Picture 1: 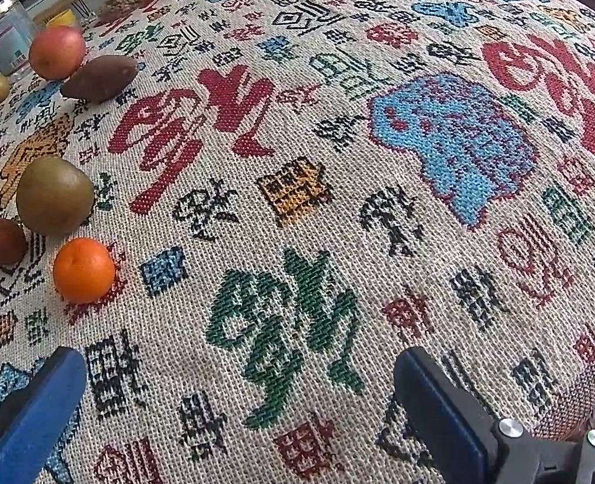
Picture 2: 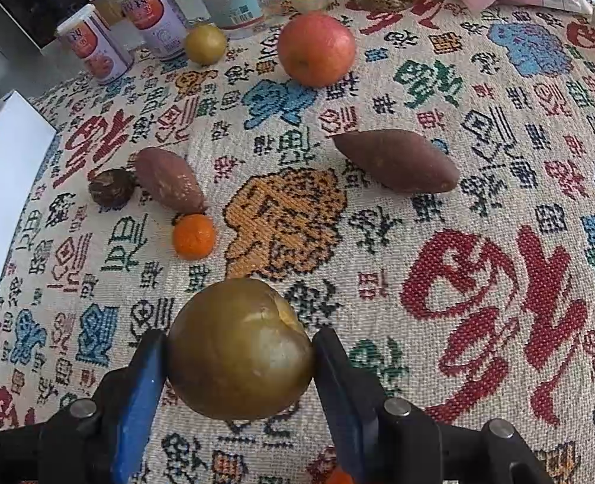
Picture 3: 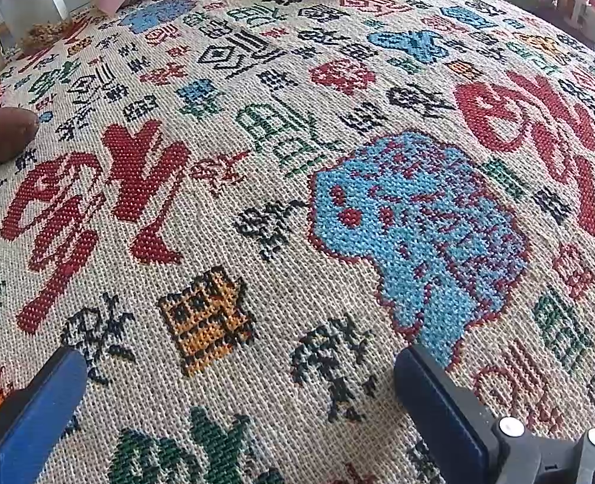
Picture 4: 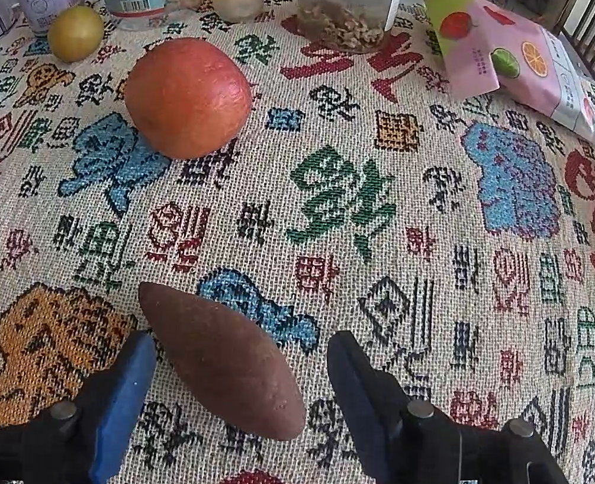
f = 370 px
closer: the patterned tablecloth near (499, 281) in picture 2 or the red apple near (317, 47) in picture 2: patterned tablecloth
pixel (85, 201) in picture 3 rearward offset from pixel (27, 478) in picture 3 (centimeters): 11.7
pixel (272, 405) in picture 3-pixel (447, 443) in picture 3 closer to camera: pixel (447, 443) in picture 3
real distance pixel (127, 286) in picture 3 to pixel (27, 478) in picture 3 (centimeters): 9.4
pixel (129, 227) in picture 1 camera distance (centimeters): 18.9
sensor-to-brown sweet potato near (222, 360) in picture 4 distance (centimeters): 12.8
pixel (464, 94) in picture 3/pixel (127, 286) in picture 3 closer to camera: pixel (127, 286) in picture 3
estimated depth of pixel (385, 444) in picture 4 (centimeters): 7.3
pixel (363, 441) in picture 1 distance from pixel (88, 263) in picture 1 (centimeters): 14.3
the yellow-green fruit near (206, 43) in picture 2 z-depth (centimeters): 36.4
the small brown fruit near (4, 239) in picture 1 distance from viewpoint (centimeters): 17.7
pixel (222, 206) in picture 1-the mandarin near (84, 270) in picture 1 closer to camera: mandarin near (84, 270) in picture 1
